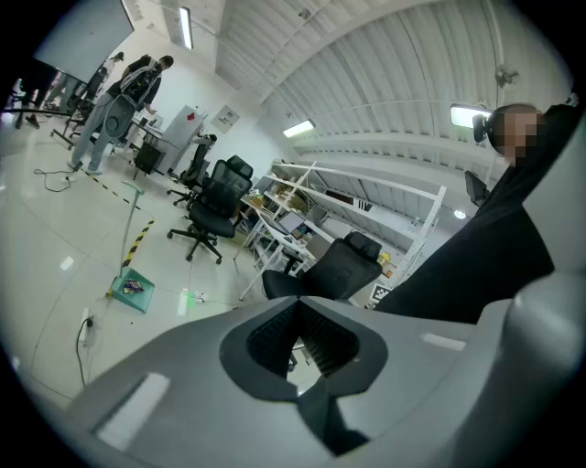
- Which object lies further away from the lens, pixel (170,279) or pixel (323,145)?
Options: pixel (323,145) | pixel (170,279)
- pixel (323,145)
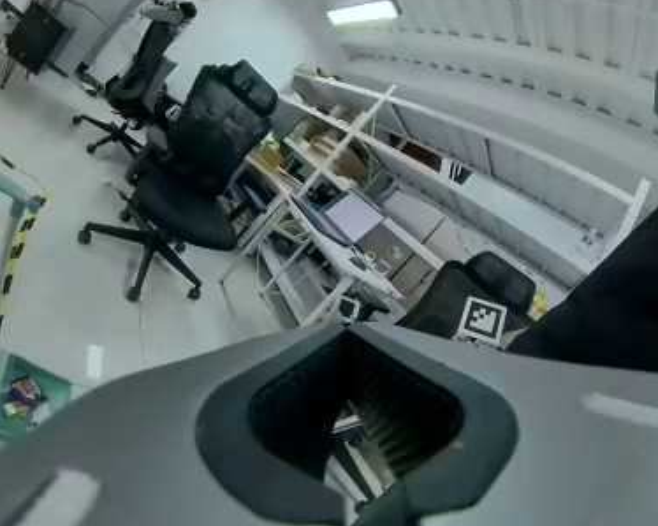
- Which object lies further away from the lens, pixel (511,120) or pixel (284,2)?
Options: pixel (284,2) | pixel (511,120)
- pixel (284,2)
